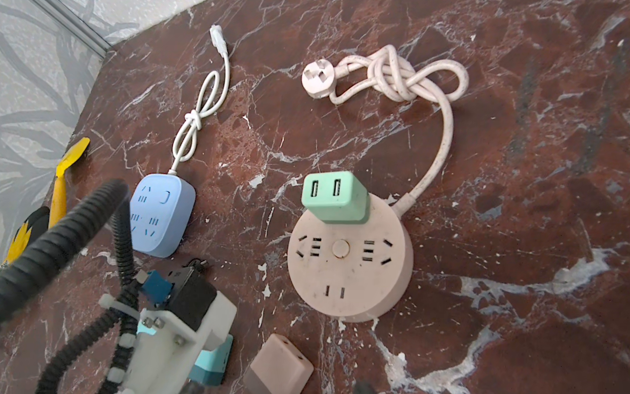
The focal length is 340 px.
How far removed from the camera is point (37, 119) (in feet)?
2.264

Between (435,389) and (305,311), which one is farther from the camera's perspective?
(305,311)

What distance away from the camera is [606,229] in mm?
243

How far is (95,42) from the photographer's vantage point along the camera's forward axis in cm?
78.6

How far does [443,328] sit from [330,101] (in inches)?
9.61

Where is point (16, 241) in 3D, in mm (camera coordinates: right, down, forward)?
(-547, 76, 548)

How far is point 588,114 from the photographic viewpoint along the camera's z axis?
274 mm

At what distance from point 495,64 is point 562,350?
0.218 m

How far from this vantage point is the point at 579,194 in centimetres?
25.6

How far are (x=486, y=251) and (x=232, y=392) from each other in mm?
243

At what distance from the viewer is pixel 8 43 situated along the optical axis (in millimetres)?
643

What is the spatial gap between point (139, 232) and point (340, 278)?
274 millimetres

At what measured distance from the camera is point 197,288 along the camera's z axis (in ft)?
0.671

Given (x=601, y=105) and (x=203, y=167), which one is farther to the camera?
(x=203, y=167)

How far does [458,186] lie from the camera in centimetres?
29.3

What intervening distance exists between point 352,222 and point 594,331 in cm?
15.9

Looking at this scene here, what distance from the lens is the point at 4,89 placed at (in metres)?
0.637

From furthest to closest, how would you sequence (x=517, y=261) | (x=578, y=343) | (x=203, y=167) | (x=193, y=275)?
(x=203, y=167)
(x=517, y=261)
(x=578, y=343)
(x=193, y=275)

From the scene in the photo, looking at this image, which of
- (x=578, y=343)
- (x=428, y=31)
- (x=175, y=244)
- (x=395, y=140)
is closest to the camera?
(x=578, y=343)

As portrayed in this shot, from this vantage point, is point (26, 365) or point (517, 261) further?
point (26, 365)

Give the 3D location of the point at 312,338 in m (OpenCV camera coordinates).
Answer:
(-0.004, 0.115, 0.291)

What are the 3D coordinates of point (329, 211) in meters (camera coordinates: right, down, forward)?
(0.009, 0.011, 0.262)
